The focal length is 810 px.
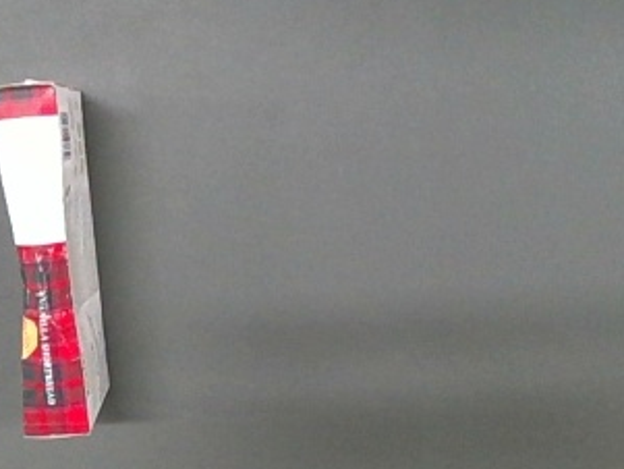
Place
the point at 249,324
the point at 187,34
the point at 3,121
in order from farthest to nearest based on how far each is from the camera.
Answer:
the point at 249,324 → the point at 187,34 → the point at 3,121

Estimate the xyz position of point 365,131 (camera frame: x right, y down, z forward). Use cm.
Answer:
(3.3, -6.6, 53.1)

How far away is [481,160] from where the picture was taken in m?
0.54

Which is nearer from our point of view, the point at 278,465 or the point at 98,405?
the point at 98,405

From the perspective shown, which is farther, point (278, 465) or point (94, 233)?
point (278, 465)

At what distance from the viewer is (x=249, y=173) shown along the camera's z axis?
52.6 centimetres

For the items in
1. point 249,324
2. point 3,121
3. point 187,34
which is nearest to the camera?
point 3,121

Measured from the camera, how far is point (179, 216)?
0.52 meters

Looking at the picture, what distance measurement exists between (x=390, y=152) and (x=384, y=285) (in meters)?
0.09

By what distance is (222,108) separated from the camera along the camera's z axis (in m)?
0.52

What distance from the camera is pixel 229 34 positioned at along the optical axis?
509 millimetres

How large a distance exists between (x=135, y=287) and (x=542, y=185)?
0.28 meters

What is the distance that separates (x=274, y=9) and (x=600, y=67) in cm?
21.1

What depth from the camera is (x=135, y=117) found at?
1.670 ft

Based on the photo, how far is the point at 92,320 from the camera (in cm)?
49.5

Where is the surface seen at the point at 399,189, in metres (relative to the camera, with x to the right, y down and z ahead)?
(0.055, -0.029, 0.540)

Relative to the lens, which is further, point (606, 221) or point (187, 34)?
point (606, 221)

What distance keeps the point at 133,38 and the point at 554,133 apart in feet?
0.91

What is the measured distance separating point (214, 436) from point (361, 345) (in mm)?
120

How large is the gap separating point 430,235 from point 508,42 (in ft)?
0.43

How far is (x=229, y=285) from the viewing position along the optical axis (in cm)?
53.6

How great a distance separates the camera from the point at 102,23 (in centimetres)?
49.8

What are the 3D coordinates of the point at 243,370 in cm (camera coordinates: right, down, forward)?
(-4.8, 9.3, 54.7)
